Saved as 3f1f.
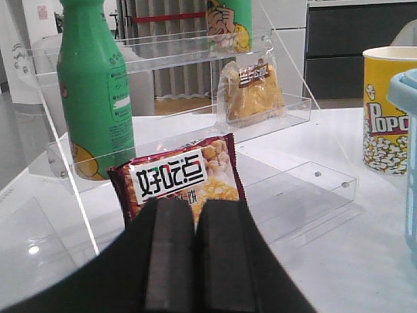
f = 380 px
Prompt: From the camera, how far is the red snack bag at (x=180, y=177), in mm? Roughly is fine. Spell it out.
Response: three hundred seventy-four millimetres

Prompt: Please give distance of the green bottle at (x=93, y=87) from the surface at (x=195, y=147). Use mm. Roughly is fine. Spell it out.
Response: one hundred sixteen millimetres

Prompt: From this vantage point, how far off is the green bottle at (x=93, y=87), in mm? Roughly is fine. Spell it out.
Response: three hundred forty-six millimetres

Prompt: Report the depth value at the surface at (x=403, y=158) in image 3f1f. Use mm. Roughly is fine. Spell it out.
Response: five hundred seventy-five millimetres

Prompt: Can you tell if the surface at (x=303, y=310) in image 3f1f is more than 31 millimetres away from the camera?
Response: yes

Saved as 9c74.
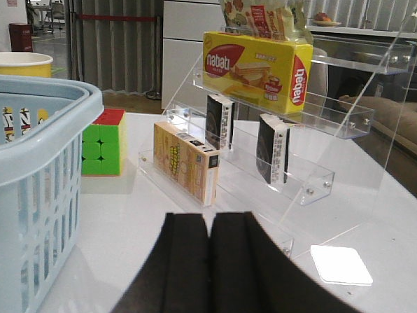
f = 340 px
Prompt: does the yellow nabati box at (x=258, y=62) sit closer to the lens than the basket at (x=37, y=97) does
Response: no

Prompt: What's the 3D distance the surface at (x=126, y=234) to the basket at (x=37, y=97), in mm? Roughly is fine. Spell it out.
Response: one hundred ninety-five millimetres

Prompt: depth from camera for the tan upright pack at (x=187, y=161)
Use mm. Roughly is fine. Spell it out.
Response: five hundred ten millimetres

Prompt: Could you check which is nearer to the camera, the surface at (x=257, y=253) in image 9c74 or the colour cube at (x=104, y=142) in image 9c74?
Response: the surface at (x=257, y=253) in image 9c74

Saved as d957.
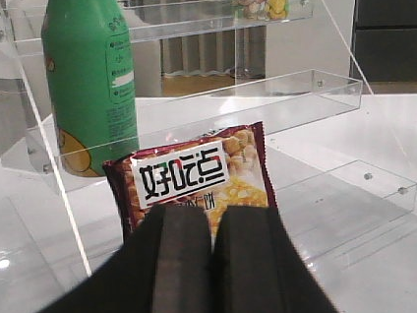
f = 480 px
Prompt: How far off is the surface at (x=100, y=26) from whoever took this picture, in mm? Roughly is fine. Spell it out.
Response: three hundred forty-six millimetres

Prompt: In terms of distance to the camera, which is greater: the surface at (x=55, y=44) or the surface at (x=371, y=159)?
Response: the surface at (x=371, y=159)

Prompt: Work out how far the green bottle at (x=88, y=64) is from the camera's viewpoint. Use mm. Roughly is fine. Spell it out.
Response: three hundred fifty-one millimetres

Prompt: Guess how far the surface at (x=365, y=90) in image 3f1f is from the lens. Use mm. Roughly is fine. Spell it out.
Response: five hundred eighty-three millimetres

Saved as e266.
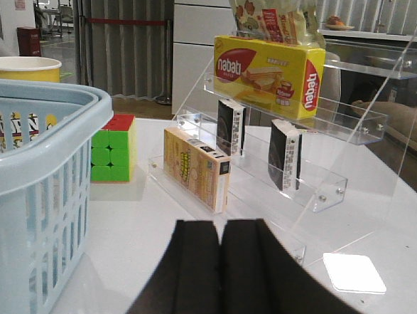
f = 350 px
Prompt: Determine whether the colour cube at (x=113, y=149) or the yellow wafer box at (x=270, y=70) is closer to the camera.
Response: the yellow wafer box

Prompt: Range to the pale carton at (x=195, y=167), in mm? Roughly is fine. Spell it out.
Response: five hundred seventeen millimetres

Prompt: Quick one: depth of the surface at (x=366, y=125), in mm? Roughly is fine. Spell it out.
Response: three hundred ninety-five millimetres

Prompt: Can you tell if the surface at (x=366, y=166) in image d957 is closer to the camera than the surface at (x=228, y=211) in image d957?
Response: no

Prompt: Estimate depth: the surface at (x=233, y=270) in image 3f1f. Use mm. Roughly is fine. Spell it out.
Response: eighty-one millimetres

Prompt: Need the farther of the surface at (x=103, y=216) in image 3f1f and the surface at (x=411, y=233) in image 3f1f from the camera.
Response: the surface at (x=103, y=216) in image 3f1f

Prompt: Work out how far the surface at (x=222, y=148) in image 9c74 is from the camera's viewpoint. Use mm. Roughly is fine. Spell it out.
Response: five hundred ten millimetres

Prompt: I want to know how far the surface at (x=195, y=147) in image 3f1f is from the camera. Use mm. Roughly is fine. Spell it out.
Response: three hundred eighty-nine millimetres

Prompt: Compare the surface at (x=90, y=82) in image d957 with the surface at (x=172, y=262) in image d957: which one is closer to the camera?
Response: the surface at (x=172, y=262) in image d957

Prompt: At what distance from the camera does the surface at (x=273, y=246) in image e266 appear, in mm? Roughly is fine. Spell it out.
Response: ninety-six millimetres

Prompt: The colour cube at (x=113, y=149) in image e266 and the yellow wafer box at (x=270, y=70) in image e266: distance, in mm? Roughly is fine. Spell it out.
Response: two hundred sixty-nine millimetres

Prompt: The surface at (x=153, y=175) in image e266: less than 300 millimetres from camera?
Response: no

